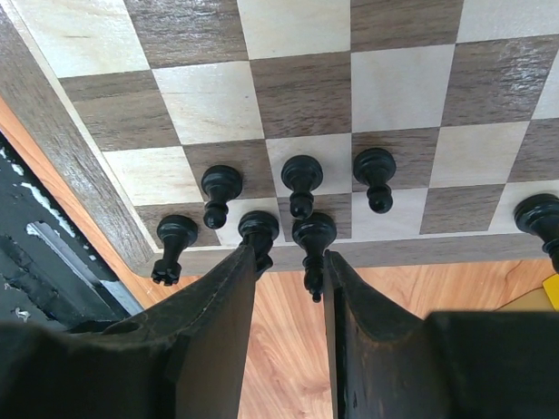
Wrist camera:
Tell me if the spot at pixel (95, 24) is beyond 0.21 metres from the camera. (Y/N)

N

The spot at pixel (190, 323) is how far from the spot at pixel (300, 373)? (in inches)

13 inches

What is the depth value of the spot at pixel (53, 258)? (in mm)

245 millimetres

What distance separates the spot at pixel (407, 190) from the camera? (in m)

0.15 metres

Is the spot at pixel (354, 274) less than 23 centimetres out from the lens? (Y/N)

Y

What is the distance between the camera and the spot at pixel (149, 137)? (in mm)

142 millimetres

